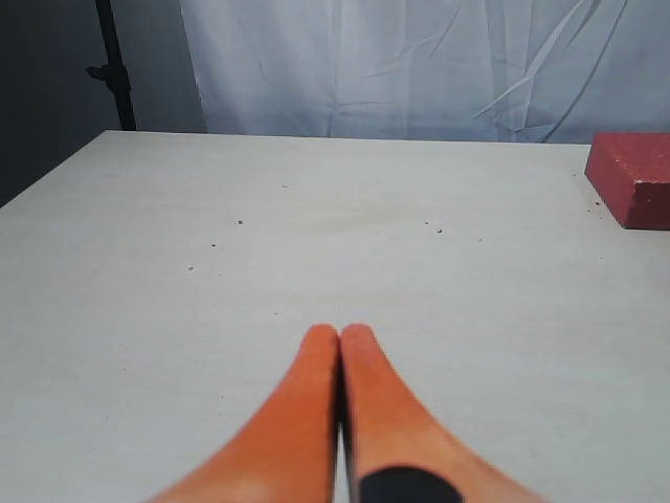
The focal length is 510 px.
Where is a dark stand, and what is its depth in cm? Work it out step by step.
Position in the image: (113, 68)
Opposite edges: (87, 72), (123, 63)
Size in the image = √((123 − 87)² + (72 − 63)²) = 37 px
True size ≈ 4.8 cm
Depth = focal length × true size / size in the image = 510 × 4.8 / 37 = 66.2 cm
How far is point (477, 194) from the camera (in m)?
0.553
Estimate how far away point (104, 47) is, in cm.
75.9
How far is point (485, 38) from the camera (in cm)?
63.6
